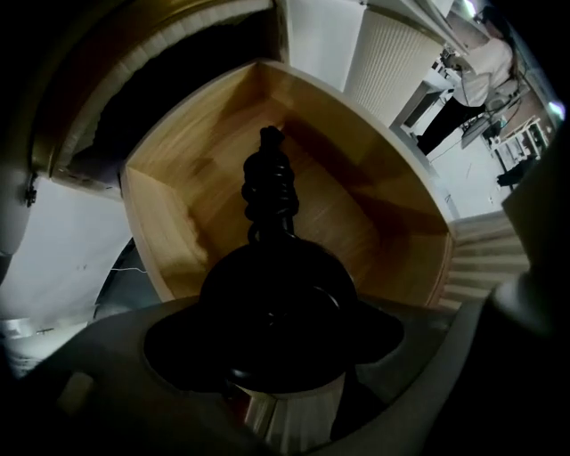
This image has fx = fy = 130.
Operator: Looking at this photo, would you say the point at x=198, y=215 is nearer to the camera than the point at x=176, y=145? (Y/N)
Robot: N
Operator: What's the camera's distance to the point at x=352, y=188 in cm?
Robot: 16.2 centimetres
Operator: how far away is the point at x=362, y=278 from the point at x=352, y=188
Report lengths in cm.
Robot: 12.1 centimetres
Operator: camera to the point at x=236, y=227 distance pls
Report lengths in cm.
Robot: 17.8 centimetres
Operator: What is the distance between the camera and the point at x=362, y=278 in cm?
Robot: 15.9 centimetres
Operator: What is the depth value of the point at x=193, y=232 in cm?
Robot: 16.9 centimetres
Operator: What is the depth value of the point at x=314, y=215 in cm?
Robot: 17.4 centimetres
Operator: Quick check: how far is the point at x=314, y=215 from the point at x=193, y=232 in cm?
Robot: 16.9 centimetres
